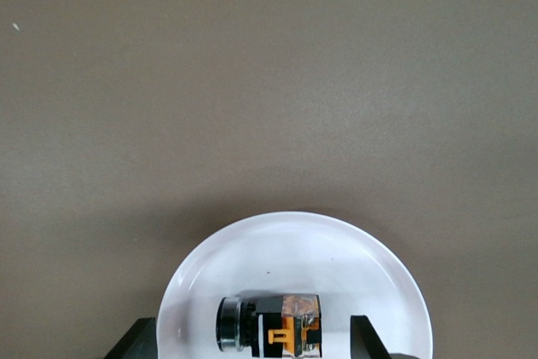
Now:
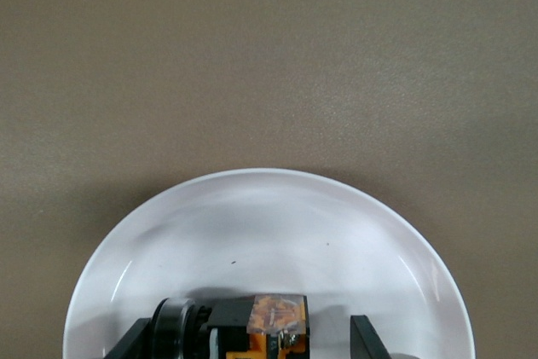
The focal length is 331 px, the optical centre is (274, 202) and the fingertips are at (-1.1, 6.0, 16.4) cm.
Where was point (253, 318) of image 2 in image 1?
[284, 308]
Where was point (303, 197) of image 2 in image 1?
[314, 228]
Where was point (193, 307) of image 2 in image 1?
[243, 303]
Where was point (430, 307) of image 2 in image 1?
[404, 302]
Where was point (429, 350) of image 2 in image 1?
[404, 332]
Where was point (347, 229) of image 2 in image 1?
[345, 249]
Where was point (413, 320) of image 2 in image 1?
[393, 311]
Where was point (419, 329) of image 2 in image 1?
[397, 317]
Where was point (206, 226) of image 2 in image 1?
[249, 248]
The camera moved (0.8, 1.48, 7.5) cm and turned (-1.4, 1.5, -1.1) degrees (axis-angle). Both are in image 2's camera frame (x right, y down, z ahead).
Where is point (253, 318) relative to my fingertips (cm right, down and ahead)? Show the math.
Match in image 1: (284, 308)
Lens distortion: small
Corrected for the turn = (284, 308) rotated by (1.4, -1.5, 1.1) degrees = (273, 299)
Disparity in x = 273 - 253 = 20 px
Pixels from centre = 273 - 274 = -1 px
Depth = (focal length × move right - pixels from centre × move ahead) / disparity = (331 × 0.8 - (-1) × 7.5) / 20 = (264.8 - (-7.5)) / 20 = 272.3 / 20 = 13.6 cm
Right of the camera = (x - centre x) × depth / focal length = (253 - 274) × 13.6 / 331 = -0.9 cm
Down from the camera = (y - centre y) × depth / focal length = (318 - 202) × 13.6 / 331 = 4.8 cm
Offset = (right, down, depth) - fingertips = (-0.9, 4.8, 13.6) - (-1.1, 6.0, 16.4) = (0.2, -1.2, -2.8) cm
Would the fingertips close on that exact spot? maybe
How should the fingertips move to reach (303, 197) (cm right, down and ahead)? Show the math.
Match in image 1: (314, 228)
Lens distortion: small
Corrected for the turn = (314, 228) rotated by (1.4, -1.5, 1.1) degrees = (305, 220)
Disparity in y = 220 - 197 = 23 px
Pixels from centre = 220 - 202 = 18 px
Depth = (focal length × move down - pixels from centre × move ahead) / disparity = (331 × 1.48 - 18 × 7.5) / 23 = (489.88 - 135) / 23 = 354.88 / 23 = 15.4 cm
Right of the camera = (x - centre x) × depth / focal length = (303 - 274) × 15.4 / 331 = 1.3 cm
Down from the camera = (y - centre y) × depth / focal length = (197 - 202) × 15.4 / 331 = -0.2 cm
Offset = (right, down, depth) - fingertips = (1.3, -0.2, 15.4) - (-1.1, 6.0, 16.4) = (2.4, -6.2, -1.0) cm
Would the fingertips close on that exact spot? no
